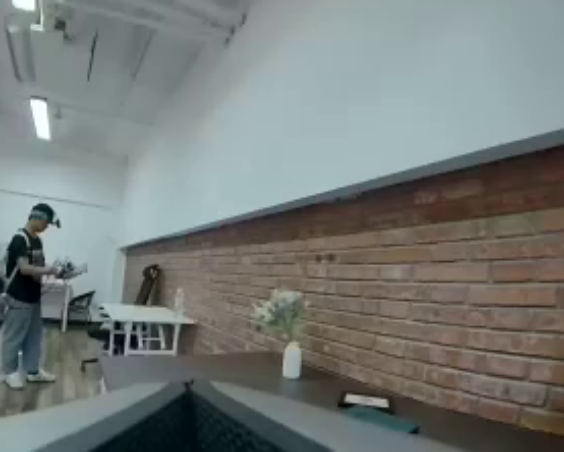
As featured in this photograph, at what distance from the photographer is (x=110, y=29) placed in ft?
7.00

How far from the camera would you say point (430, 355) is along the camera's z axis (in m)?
0.87

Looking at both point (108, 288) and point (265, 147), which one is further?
point (108, 288)

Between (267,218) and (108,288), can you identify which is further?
(108,288)

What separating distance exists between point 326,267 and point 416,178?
499mm

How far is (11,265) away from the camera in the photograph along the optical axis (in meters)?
1.69

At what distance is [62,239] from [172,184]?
2.83 m

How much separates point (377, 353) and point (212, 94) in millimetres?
1944

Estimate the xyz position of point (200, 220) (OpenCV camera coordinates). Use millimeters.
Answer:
(-534, -35, 1984)

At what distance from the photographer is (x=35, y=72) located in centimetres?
211.1

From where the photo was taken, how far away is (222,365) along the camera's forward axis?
1093 mm

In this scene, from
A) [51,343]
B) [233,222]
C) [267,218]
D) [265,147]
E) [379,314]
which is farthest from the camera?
[51,343]

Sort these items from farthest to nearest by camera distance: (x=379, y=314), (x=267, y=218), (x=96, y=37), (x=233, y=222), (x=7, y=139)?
(x=7, y=139) > (x=96, y=37) > (x=233, y=222) > (x=267, y=218) > (x=379, y=314)

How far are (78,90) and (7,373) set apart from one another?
287.3 centimetres

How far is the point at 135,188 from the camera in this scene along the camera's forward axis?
13.274 feet

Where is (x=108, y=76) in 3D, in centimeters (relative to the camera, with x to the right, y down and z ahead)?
(-178.0, -167.0, 275.5)

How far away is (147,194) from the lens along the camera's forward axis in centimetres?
333.5

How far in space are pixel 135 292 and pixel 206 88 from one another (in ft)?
9.64

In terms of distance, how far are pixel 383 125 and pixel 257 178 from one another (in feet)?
2.32

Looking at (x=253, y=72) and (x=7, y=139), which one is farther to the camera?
(x=7, y=139)

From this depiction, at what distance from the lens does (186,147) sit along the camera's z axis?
2.42 metres

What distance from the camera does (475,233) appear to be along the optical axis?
83.5 cm

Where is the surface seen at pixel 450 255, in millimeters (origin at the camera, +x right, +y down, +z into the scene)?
(488, 81, 881)
